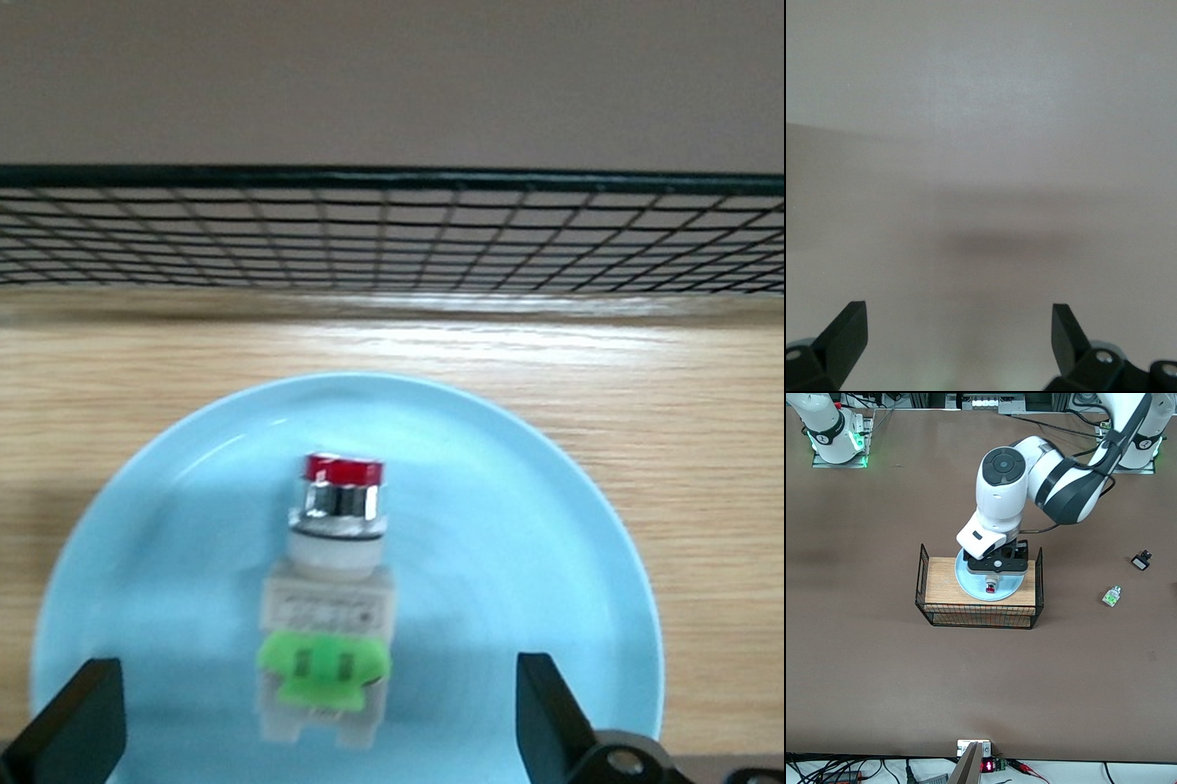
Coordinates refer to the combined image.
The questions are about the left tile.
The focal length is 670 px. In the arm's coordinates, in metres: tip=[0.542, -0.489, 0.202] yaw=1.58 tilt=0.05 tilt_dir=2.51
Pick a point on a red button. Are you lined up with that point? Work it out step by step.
Red button: at (331, 592)
Spot straight below the gripper: (326, 644)
Gap right in the image ≈ 0.002 m
Gap up in the image ≈ 0.015 m
Image right, in the arm's axes = (cos(yaw), sin(yaw)) = (cos(1.58), sin(1.58)) = (-0.009, 1.000)
Image up, in the arm's axes = (-sin(yaw), cos(yaw)) = (-1.000, -0.009)
Move = gap right × image right + gap up × image up = 0.002 × (-0.009, 1.000) + 0.015 × (-1.000, -0.009) = (-0.015, 0.002) m
Goal = tip + move = (0.542, -0.489) + (-0.015, 0.002) = (0.527, -0.487) m
Length of the move = √((-0.015)² + 0.002²) = 0.015 m
Lined up (within 0.02 m)? 0.015 < 0.02, so yes
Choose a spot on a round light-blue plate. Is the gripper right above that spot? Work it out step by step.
Round light-blue plate: at (517, 547)
Spot straight below the gripper: (326, 644)
Gap right in the image ≈ 0.059 m
Gap up in the image ≈ 0.019 m
Image right, in the arm's axes = (cos(yaw), sin(yaw)) = (cos(1.58), sin(1.58)) = (-0.009, 1.000)
Image up, in the arm's axes = (-sin(yaw), cos(yaw)) = (-1.000, -0.009)
Move = gap right × image right + gap up × image up = 0.059 × (-0.009, 1.000) + 0.019 × (-1.000, -0.009) = (-0.020, 0.059) m
Goal = tip + move = (0.542, -0.489) + (-0.020, 0.059) = (0.522, -0.430) m
Length of the move = √((-0.020)² + 0.059²) = 0.062 m
Lined up (within 0.02 m)? 0.062 ≥ 0.02, so no
